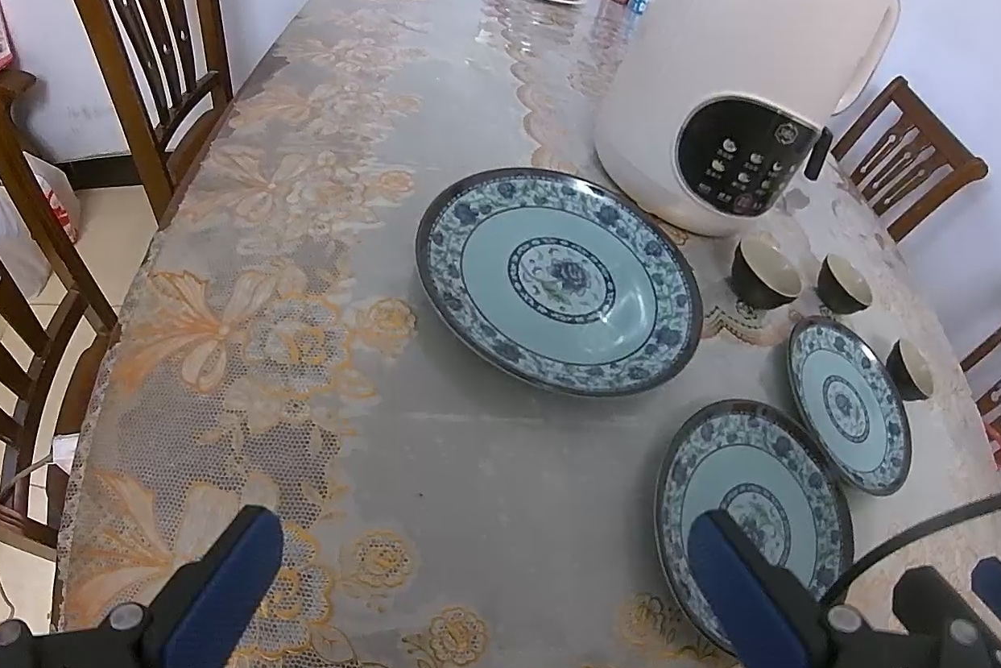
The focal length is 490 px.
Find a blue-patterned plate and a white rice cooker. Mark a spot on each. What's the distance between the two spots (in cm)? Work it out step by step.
Blue-patterned plate: pixel (550, 275), depth ≈ 28.8 cm
White rice cooker: pixel (769, 25), depth ≈ 20.2 cm
Difference in the image plane ≈ 19.8 cm
Depth difference = 28.8 − 20.2 = 8.6 cm
Total distance = √(difference in the image plane² + depth difference²) = √(19.8² + 8.6²) = 21.6 cm
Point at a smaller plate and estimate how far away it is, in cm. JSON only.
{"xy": [845, 396], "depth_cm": 29.7}
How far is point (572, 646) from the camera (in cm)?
18.7
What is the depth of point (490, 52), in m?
0.466
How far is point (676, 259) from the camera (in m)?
0.303
